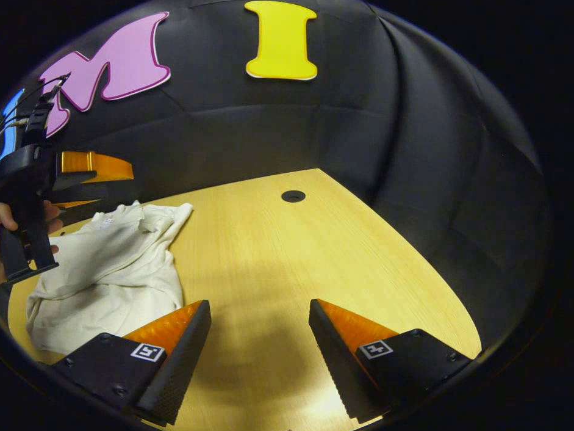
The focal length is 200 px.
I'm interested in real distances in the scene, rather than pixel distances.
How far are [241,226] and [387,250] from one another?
0.916 ft

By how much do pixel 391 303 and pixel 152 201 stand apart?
0.613 meters

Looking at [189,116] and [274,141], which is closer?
[189,116]

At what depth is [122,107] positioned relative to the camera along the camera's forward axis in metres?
0.233

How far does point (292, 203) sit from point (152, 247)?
30.8 cm

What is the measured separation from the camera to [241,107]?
36.8 centimetres

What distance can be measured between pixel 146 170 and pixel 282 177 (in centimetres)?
37.4

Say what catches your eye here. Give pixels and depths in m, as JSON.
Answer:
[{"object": "garment", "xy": [111, 273], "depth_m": 0.219}, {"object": "table", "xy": [288, 258], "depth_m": 0.304}]

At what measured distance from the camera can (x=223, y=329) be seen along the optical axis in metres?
0.196

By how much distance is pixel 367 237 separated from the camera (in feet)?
1.122

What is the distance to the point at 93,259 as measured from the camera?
0.239 metres

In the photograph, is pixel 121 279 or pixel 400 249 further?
pixel 400 249

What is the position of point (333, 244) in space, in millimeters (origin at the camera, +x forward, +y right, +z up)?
(330, 81, -56)

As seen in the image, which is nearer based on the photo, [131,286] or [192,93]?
[131,286]

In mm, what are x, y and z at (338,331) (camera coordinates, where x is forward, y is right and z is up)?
(94, 34, -76)

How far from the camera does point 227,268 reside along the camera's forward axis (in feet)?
0.932

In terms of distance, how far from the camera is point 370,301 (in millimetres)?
230

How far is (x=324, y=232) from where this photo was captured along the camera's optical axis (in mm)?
357
